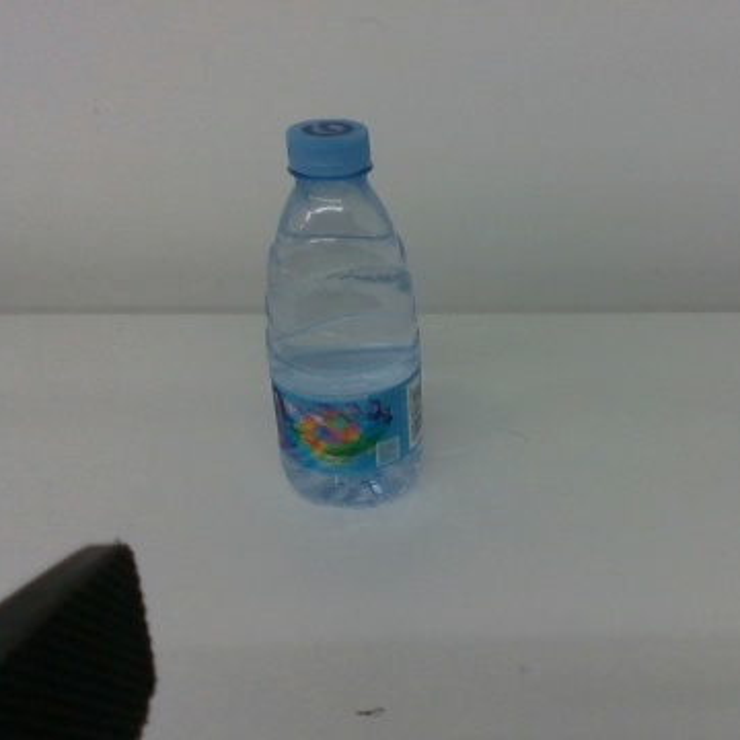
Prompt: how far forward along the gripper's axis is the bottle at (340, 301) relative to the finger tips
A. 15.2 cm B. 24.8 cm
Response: B

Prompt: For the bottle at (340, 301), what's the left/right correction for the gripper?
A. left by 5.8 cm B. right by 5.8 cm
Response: A

